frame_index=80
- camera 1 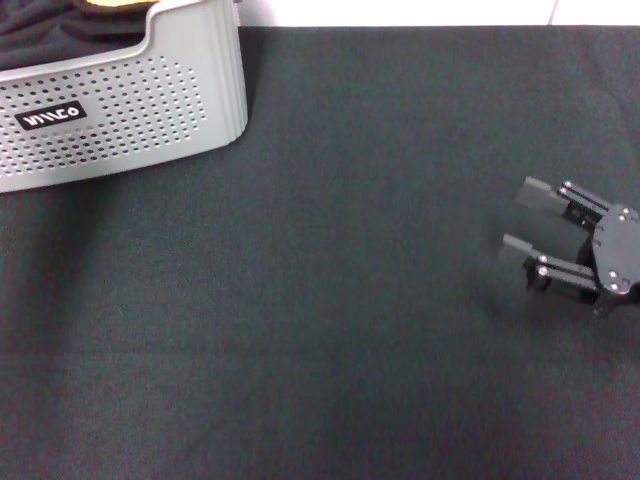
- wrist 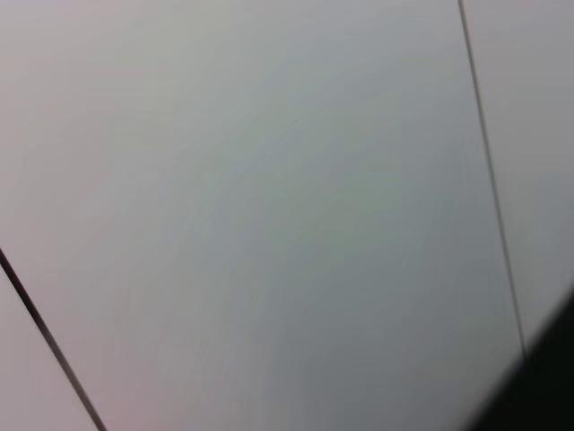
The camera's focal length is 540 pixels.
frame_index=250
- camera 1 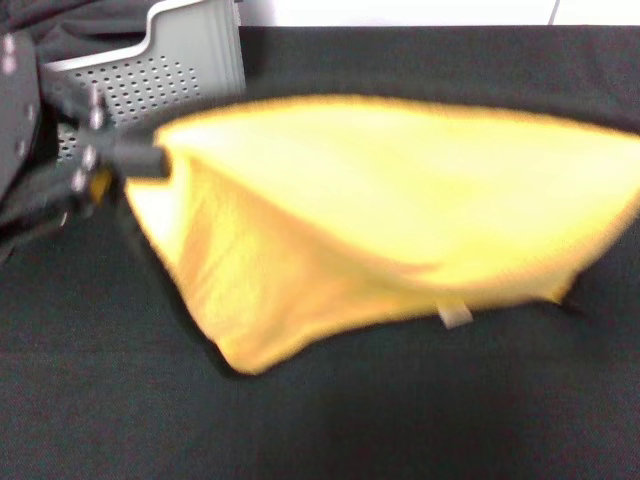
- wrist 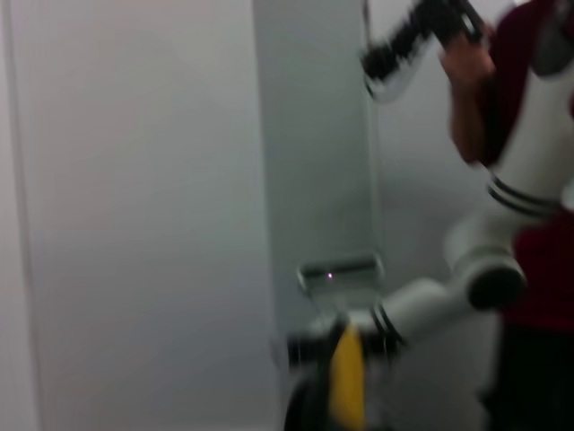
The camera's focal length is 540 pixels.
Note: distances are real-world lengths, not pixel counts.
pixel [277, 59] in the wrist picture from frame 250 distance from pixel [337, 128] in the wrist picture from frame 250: 16 centimetres
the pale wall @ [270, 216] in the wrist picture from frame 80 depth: 42 centimetres
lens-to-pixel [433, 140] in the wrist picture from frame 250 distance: 107 centimetres
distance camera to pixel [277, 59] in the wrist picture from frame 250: 96 centimetres
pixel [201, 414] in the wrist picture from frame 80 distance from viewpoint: 42 centimetres
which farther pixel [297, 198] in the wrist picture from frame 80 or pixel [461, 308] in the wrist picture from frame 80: pixel [461, 308] in the wrist picture from frame 80
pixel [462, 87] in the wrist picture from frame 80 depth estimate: 51 centimetres
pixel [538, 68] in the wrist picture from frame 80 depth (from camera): 57 centimetres
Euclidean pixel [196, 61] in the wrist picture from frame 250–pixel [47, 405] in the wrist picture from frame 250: 60 centimetres
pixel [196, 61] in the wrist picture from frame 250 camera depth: 88 centimetres
